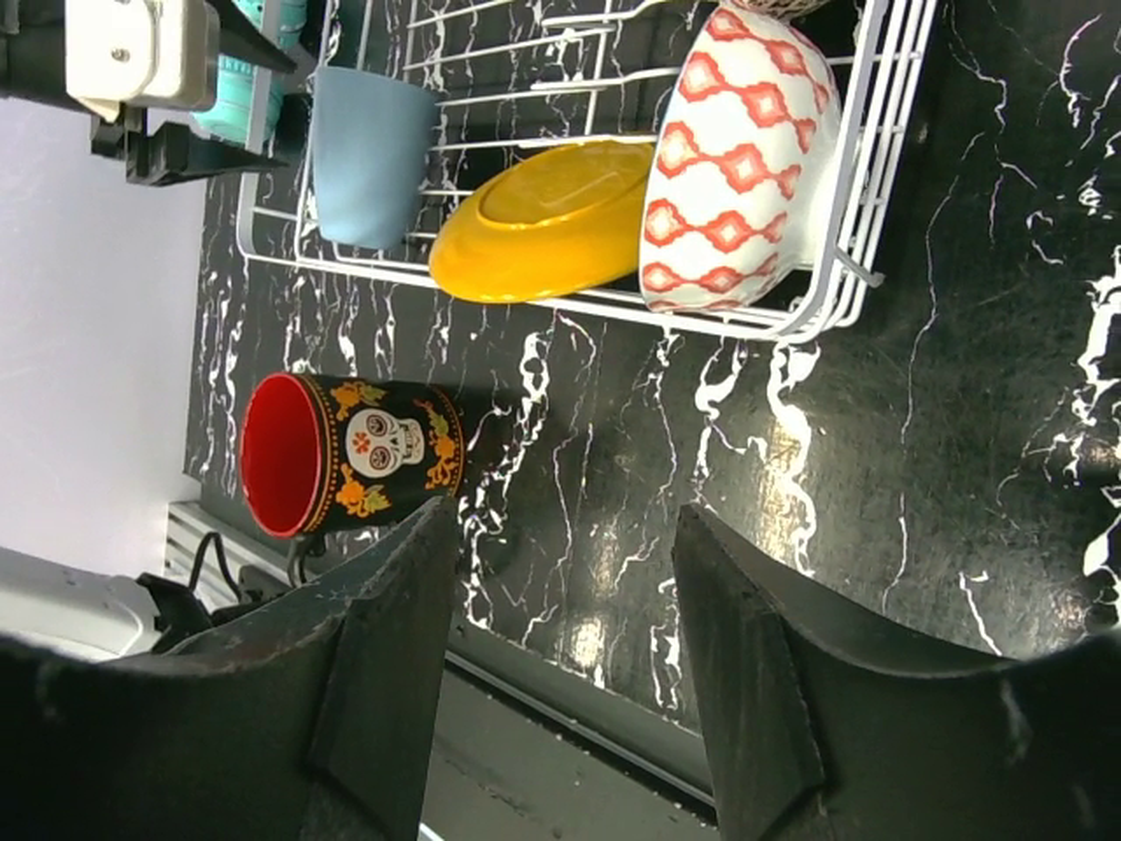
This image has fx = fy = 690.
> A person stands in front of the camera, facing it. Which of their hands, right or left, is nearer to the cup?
right
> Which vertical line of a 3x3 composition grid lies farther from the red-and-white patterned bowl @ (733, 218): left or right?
left
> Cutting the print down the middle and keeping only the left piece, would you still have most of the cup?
yes
